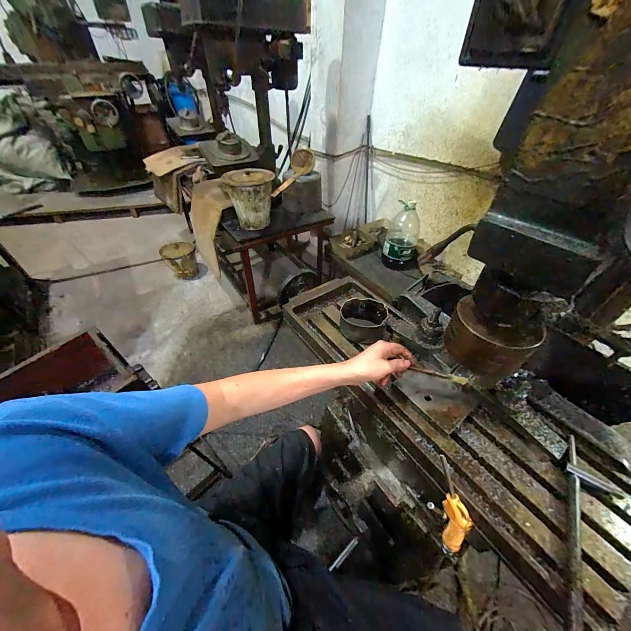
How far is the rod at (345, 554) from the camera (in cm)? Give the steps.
Opposite edges: (358, 538), (331, 571)
Actual size ≈ 8.6 cm
Size in pixels = √((358 - 331)² + (571 - 538)²) = 43 px
Focal length ≈ 270 px
Distance from the camera = focal length · actual size / size in pixels = 270 · 8.6 / 43 = 54.0 cm
